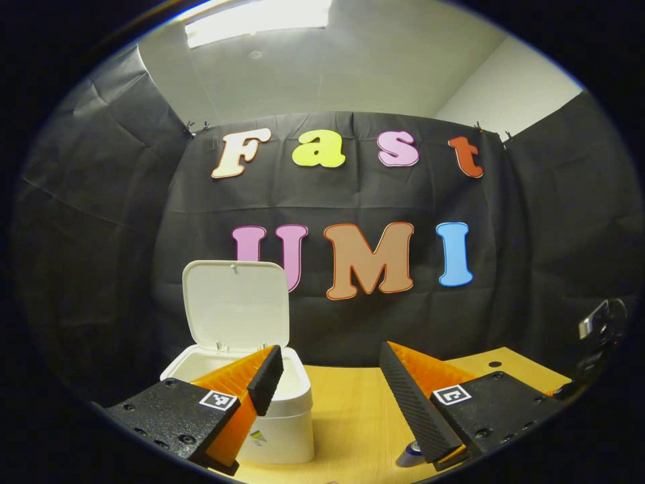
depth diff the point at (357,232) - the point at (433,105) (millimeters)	-802
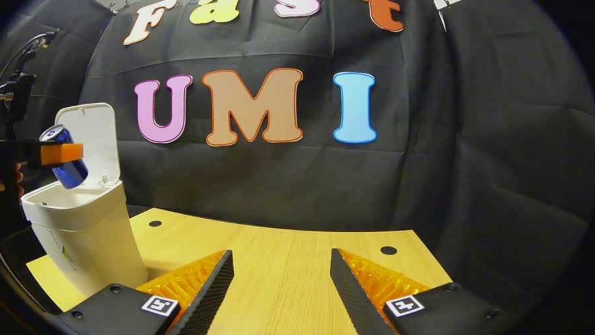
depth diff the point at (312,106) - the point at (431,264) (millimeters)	260
